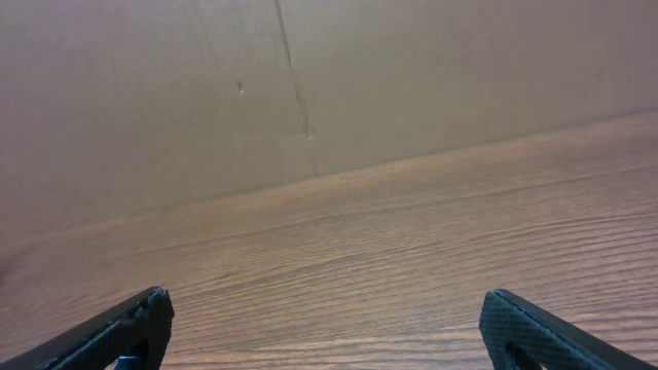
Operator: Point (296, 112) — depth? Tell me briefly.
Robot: Along the camera's viewing axis, point (296, 112) is 606 mm out.
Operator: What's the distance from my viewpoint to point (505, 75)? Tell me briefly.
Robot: The picture puts point (505, 75) at a depth of 553 mm.
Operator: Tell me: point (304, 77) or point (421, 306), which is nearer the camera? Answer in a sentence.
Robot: Of point (421, 306) and point (304, 77), the one nearer the lens is point (421, 306).
